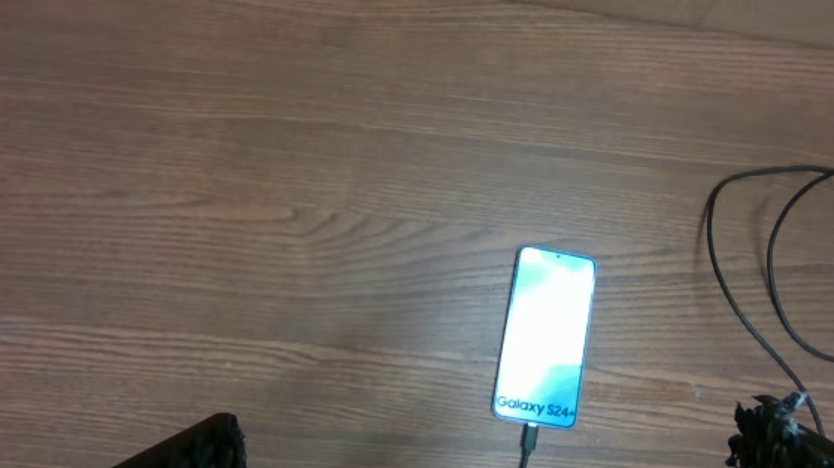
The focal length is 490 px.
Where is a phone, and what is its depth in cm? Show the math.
Pixel: (539, 385)
Opposite edges: (532, 421), (559, 252)
Apparent size = √((559 − 532)² + (421 − 252)²) = 171 px
Real size ≈ 15.6 cm
Depth = focal length × real size ÷ apparent size = 490 × 15.6 ÷ 171 = 44.7 cm
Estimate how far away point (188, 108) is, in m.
0.456
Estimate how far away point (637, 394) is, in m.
0.449
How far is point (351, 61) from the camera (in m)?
0.482
